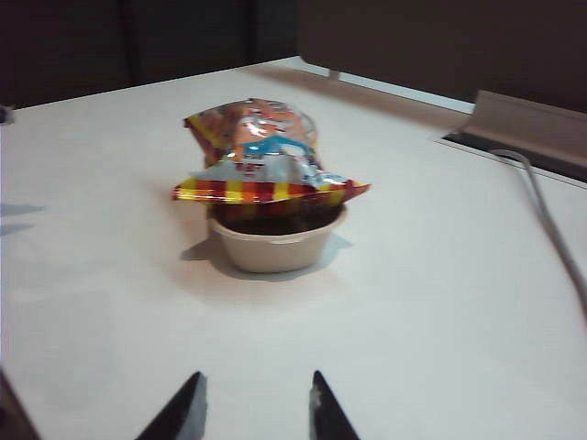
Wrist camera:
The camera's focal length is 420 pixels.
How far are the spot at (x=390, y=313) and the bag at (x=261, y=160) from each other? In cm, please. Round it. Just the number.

15

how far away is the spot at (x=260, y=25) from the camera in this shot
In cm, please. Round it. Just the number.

339

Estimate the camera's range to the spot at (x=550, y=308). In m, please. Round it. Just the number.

0.32

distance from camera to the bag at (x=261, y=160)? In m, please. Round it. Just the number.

0.30

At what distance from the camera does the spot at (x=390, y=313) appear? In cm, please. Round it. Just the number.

31

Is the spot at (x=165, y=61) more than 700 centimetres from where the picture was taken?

nope

